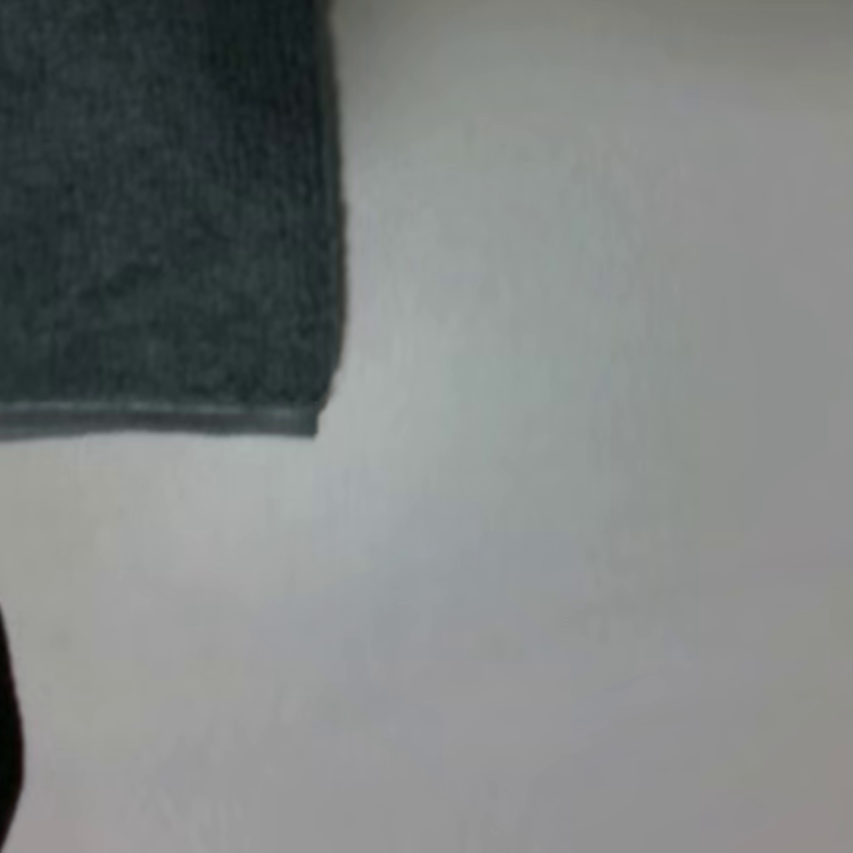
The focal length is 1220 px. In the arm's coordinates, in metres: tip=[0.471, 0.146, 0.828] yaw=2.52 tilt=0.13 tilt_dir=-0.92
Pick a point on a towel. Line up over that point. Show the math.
Towel: pixel (67, 148)
Going straight down, the gripper lands at: (531, 368)
Offset right in the image ≈ -0.070 m
Offset up in the image ≈ 0.039 m
Image right, in the arm's axes = (cos(yaw), sin(yaw)) = (cos(2.52), sin(2.52)) = (-0.813, 0.582)
Image up, in the arm's axes = (-sin(yaw), cos(yaw)) = (-0.582, -0.813)
Move = offset right × image right + offset up × image up = -0.070 × (-0.813, 0.582) + 0.039 × (-0.582, -0.813) = (0.034, -0.072) m
Target = tip + move = (0.471, 0.146) + (0.034, -0.072) = (0.505, 0.074) m
Distance to move = √(0.034² + (-0.072)²) = 0.080 m
Lined up already (within 0.02 m)? 0.080 ≥ 0.02, so no
